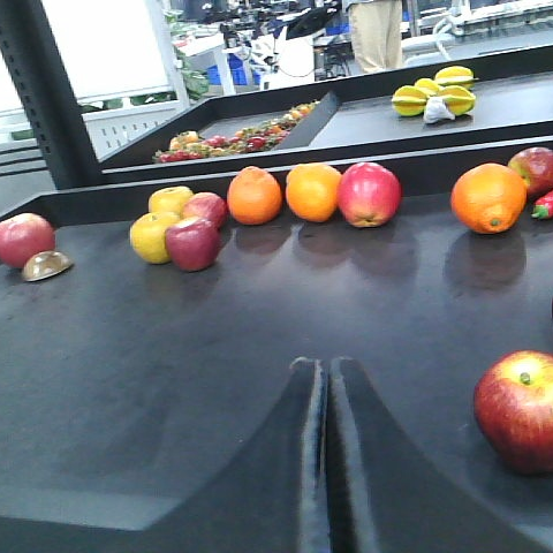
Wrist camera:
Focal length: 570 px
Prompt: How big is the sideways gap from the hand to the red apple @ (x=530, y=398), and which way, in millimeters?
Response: Right 138 millimeters.

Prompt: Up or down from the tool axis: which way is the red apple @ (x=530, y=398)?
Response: Down.

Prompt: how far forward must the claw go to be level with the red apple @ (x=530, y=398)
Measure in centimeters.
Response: 22 centimeters.

